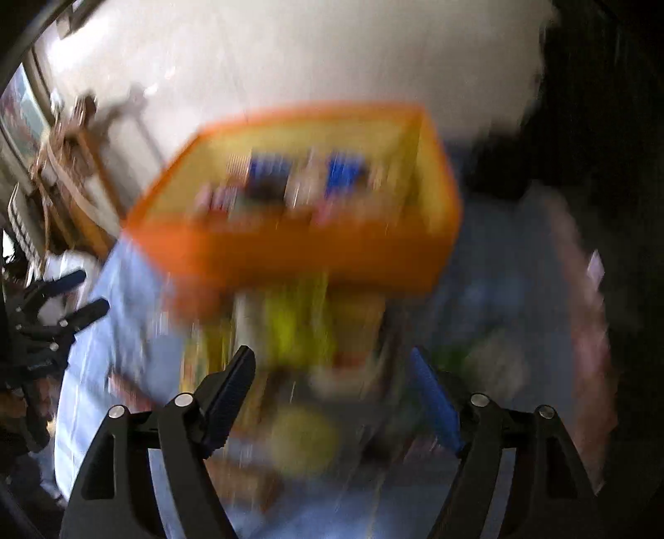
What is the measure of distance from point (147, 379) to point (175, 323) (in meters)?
0.110

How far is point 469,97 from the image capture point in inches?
10.53

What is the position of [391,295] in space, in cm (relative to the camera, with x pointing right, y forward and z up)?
(5.9, 25.0, -1.4)

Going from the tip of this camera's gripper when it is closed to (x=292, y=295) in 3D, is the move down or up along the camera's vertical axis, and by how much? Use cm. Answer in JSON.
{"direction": "up", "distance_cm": 2.4}

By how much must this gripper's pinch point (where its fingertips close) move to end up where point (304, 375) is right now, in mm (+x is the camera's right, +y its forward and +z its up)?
(-27, 96, -51)

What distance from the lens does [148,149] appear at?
1.497ft

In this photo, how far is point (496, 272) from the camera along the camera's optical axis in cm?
25.7

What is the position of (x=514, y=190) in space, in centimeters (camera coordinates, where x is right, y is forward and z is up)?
(26.9, 28.9, 13.5)

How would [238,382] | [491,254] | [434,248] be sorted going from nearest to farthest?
[238,382]
[434,248]
[491,254]

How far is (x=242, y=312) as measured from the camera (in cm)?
21.3

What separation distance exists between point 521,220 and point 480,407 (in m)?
0.345

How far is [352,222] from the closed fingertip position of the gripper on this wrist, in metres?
0.086

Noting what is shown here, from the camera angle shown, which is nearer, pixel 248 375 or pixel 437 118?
pixel 248 375

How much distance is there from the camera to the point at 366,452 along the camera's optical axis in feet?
0.603

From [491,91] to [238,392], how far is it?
45.1 centimetres

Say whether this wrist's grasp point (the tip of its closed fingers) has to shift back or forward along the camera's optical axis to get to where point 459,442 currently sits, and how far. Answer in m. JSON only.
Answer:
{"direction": "back", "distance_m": 0.071}

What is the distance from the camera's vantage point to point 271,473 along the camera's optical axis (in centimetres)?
17.1

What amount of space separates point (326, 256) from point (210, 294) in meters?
0.137

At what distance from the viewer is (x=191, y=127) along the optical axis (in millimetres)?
401

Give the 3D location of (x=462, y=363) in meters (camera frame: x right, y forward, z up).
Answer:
(0.114, 0.197, -0.072)

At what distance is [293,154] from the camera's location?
35.0 cm

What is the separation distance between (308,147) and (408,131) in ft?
0.476

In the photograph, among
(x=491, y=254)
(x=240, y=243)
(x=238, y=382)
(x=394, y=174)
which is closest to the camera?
(x=238, y=382)

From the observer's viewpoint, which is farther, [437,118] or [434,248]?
[437,118]

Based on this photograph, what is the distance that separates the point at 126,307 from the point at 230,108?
1.265ft

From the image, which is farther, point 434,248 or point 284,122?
point 284,122

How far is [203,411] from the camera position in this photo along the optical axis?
0.218ft
